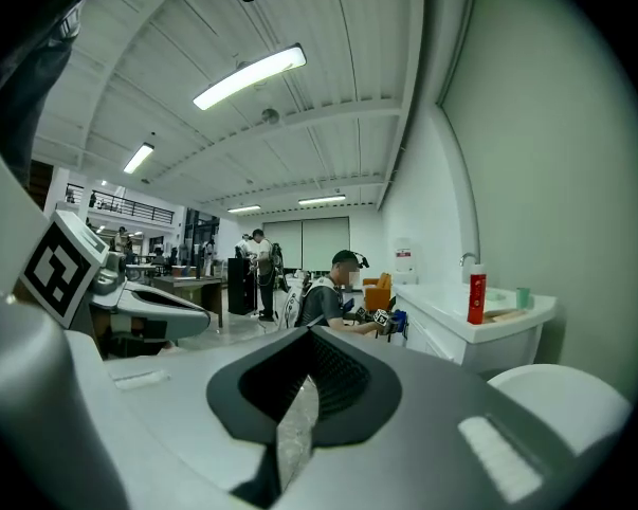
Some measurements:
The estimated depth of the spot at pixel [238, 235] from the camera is 4.56 m.
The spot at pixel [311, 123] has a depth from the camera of 1.55 m.
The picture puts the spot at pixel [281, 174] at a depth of 3.01 m.
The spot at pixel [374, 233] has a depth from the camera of 4.26 m.
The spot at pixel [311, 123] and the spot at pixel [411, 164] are 1.41 m apart.
